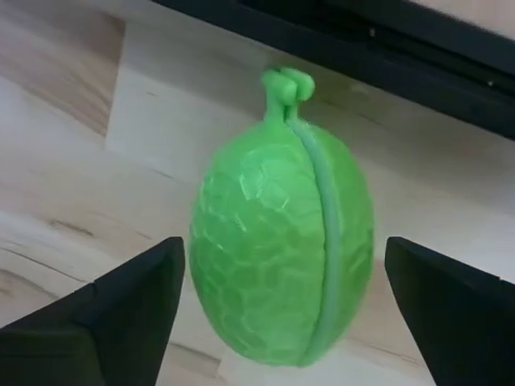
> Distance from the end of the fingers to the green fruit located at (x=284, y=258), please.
Estimated at 0.024 meters.
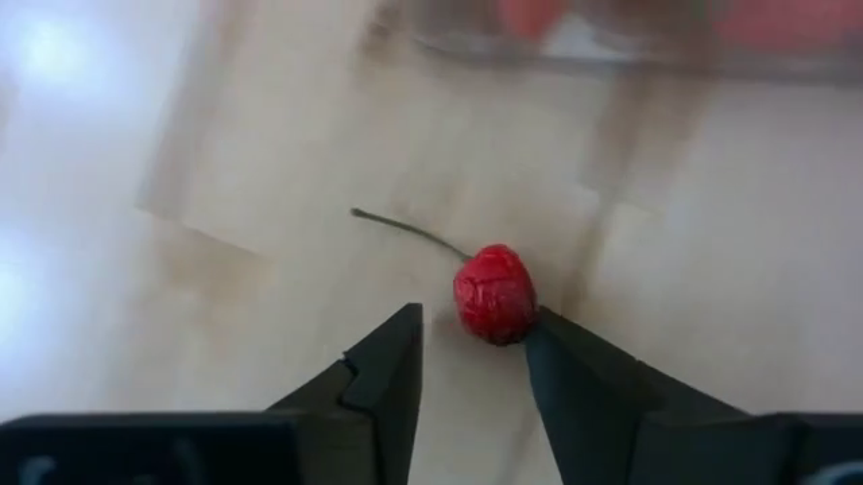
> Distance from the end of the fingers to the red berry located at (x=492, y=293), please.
Estimated at 0.019 meters.
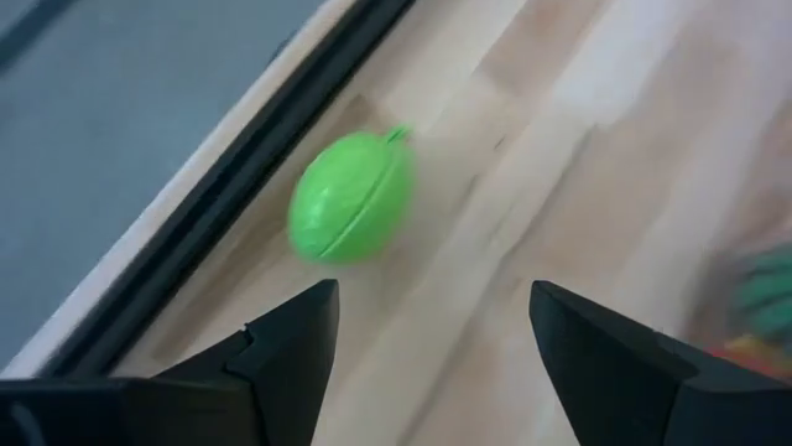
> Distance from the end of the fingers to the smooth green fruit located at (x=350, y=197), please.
Estimated at 0.078 meters.
